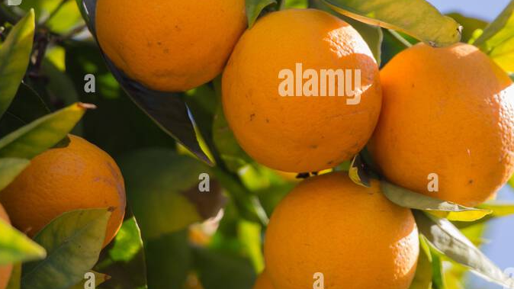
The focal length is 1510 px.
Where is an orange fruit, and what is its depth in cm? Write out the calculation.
Location: (448, 123)
Edge pixels: (410, 46), (486, 199)
Size in pixels = sqrt((486 - 410)^2 + (199 - 46)^2) = 171 px
True size: about 7.8 cm
Depth = focal length * true size / size in pixels = 1510 * 7.8 / 171 = 68.9 cm
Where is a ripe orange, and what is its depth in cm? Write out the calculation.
Location: (302, 90)
Edge pixels: (298, 10), (304, 171)
Size in pixels = sqrt((304 - 298)^2 + (171 - 10)^2) = 161 px
True size: about 7.2 cm
Depth = focal length * true size / size in pixels = 1510 * 7.2 / 161 = 67.5 cm
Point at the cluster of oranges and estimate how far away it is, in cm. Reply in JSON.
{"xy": [319, 130], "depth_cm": 67.3}
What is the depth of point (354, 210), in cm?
69.2
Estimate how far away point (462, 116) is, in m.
0.684
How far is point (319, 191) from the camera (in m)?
0.708
